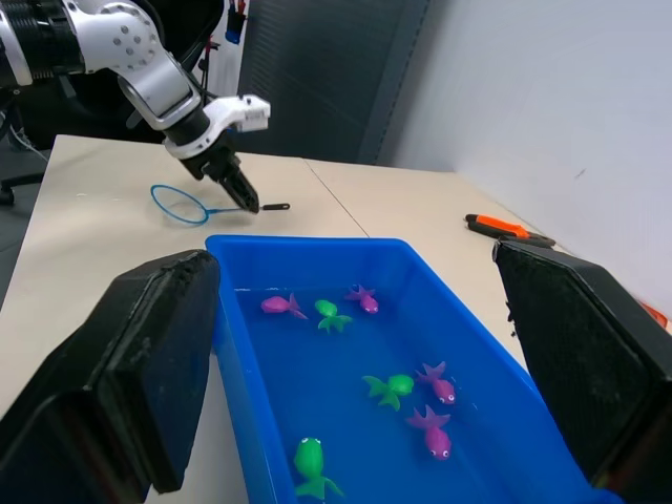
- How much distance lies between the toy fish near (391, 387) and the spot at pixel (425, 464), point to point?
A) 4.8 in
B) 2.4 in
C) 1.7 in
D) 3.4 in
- B
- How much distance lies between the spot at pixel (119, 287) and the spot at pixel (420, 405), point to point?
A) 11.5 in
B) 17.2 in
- A
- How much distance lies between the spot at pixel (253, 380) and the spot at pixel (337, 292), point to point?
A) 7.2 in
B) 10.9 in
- A
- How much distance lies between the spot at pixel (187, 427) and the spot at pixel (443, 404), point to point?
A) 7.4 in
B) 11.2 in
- B
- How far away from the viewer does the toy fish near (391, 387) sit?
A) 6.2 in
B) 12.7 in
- B
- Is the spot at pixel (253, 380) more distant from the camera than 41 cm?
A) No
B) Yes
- A
